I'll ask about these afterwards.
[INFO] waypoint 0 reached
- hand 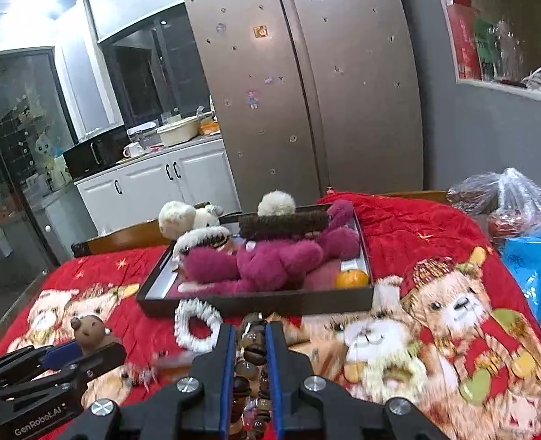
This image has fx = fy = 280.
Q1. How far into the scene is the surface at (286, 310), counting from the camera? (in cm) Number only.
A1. 31.5

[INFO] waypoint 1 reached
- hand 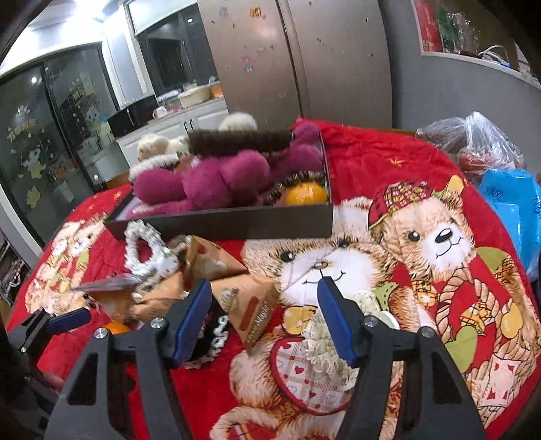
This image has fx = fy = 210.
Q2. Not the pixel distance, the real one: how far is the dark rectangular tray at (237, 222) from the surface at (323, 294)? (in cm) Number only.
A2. 11.3

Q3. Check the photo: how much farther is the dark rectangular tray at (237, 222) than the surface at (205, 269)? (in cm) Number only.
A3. 3.0

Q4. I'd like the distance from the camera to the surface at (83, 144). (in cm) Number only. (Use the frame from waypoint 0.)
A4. 164.5

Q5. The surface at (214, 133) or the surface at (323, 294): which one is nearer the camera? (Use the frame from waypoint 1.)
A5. surface at (323, 294)

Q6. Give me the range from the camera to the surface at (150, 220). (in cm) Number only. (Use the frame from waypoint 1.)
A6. 21.2

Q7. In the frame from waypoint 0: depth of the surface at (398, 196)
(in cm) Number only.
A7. 56.1

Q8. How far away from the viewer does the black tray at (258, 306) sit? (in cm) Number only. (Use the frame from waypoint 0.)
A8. 31.6

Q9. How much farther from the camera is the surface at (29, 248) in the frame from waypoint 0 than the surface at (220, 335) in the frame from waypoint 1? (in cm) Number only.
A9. 127.7

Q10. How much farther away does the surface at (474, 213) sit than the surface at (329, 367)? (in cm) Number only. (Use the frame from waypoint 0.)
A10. 26.3

